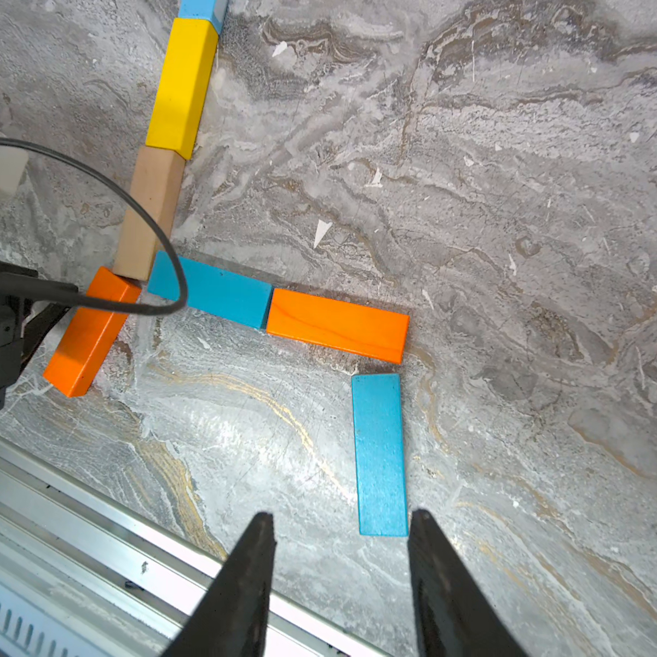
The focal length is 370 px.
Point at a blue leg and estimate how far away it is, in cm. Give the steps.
Position in the image: (379, 454)
Opposite edges: (355, 457), (404, 454)
Size in pixels = sqrt((404 - 355)^2 + (457 - 454)^2) = 49 px
Real size ≈ 3.0 cm
Distance from the camera = focal length * real size / size in pixels = 370 * 3.0 / 49 = 22.7 cm
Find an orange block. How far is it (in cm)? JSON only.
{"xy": [90, 333], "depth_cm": 26.8}
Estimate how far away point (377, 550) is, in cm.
23.3
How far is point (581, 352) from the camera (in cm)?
21.9
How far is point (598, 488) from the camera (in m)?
0.212
